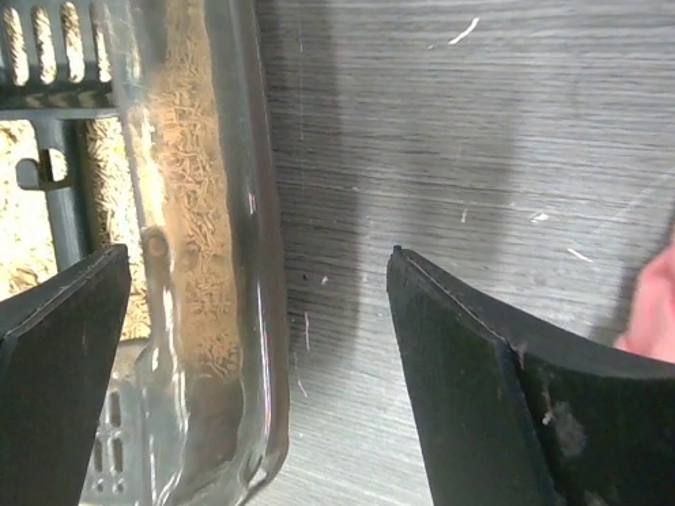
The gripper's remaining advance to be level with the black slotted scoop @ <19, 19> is 5.5 inches.
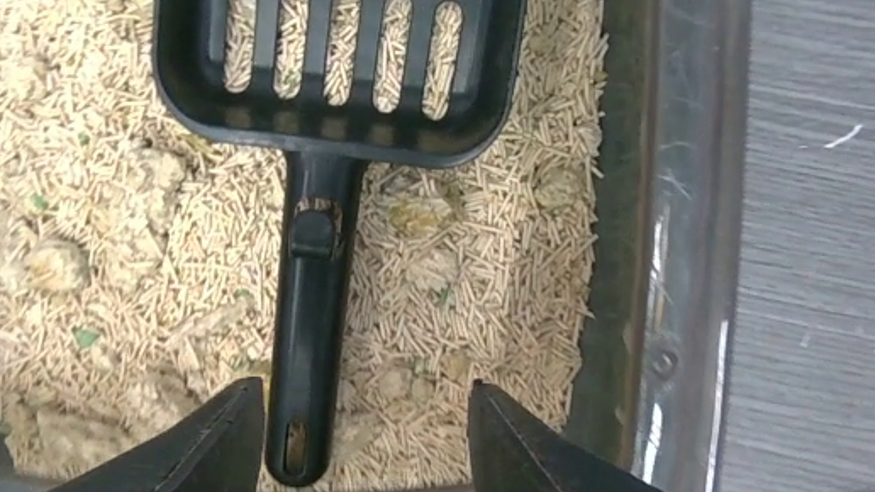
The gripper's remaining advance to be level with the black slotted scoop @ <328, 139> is 3.2 inches.
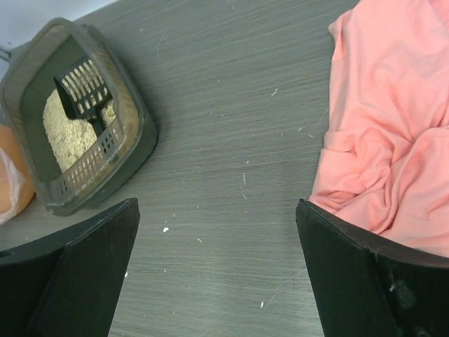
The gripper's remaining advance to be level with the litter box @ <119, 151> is 8.3 inches.
